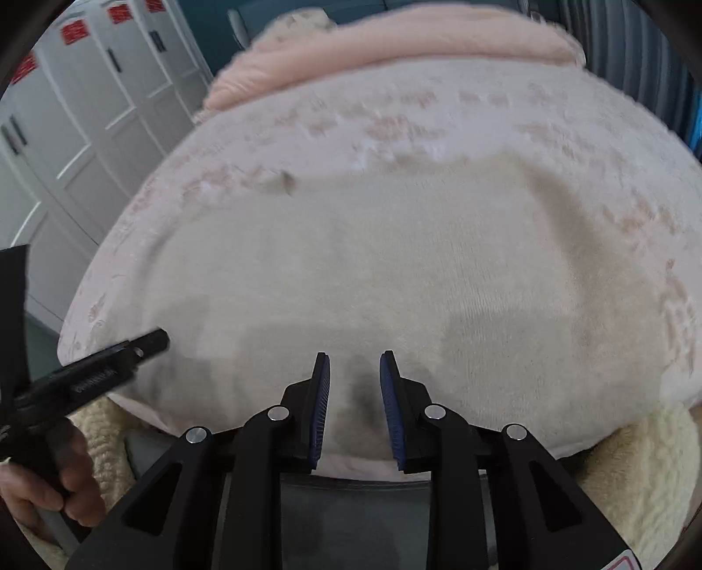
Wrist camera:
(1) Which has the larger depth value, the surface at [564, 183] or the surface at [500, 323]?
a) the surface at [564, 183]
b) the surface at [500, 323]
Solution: a
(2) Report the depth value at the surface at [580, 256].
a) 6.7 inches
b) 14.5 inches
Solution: a
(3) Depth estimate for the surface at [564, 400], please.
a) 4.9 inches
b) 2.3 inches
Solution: a
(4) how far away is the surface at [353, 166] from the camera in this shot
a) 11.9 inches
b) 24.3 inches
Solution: a
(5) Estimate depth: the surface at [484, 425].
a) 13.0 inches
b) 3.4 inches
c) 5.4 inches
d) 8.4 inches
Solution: c
